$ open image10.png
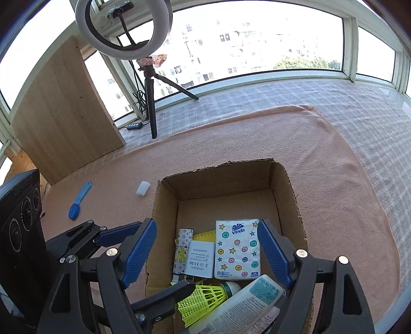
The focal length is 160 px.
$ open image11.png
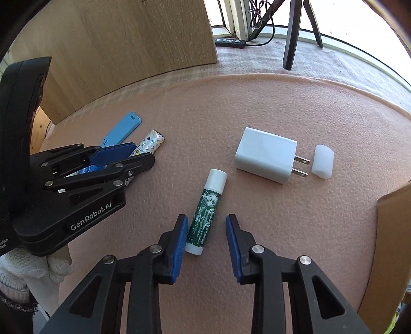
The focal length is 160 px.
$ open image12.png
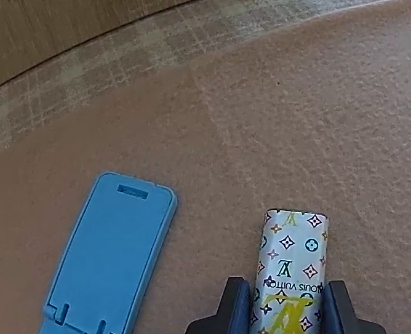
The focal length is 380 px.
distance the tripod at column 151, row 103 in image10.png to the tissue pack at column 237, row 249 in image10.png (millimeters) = 381
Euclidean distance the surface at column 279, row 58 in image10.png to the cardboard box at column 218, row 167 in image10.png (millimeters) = 525
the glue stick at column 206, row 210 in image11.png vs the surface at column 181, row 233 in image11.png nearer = surface at column 181, row 233 in image11.png
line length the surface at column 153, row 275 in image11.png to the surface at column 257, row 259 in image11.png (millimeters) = 51
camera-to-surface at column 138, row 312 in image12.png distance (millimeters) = 129
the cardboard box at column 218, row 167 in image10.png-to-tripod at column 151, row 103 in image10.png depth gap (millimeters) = 157
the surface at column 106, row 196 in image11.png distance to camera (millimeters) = 83
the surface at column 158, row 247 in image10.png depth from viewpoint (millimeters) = 182
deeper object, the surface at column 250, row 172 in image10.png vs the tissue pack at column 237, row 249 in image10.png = surface at column 250, row 172 in image10.png
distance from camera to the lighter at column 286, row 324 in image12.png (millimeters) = 109
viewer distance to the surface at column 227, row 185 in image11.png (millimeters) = 139
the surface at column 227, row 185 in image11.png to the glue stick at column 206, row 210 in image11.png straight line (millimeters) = 31
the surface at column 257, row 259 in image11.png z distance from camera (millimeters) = 70
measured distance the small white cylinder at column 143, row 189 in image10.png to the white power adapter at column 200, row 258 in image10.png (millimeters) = 184
